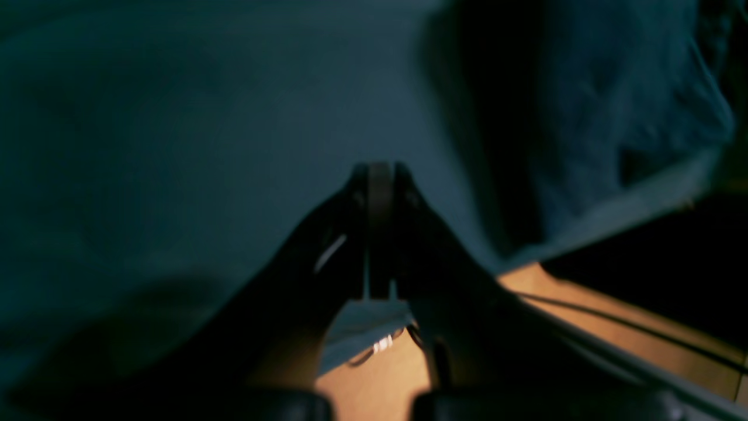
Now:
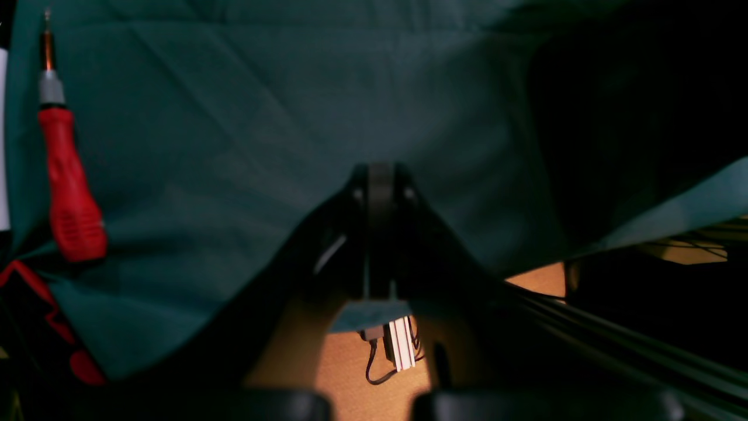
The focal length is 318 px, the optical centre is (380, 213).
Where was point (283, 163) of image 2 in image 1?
[111, 218]
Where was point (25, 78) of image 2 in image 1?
out of view
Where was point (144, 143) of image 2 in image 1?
out of view
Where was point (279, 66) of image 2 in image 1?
[75, 77]
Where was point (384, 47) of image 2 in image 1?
[238, 31]
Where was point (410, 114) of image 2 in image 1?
[292, 124]
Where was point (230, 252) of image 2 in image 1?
[56, 349]
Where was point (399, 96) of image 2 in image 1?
[272, 102]
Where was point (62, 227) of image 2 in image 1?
out of view
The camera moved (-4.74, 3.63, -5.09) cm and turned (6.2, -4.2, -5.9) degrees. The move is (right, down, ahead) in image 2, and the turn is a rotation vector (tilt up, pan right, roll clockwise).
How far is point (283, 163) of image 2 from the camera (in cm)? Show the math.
Match in image 1: (111, 218)
Lens distortion: small
Corrected for the turn = (111, 218) rotated by (-6.2, 4.2, 5.9) degrees = (147, 226)
Disparity in x = 147 - 283 = -136 px
Pixels from centre = 147 - 380 = -233 px
Depth = (focal length · move right - pixels from centre · move ahead) / disparity = (318 · (-4.74) - (-233) · (-5.09)) / (-136) = (-1507.32 - 1185.97) / (-136) = -2693.29 / (-136) = 19.8 cm
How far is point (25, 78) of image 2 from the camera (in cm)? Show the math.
Match in image 1: out of view, so can't triangulate
Depth ≈ 16.2 cm
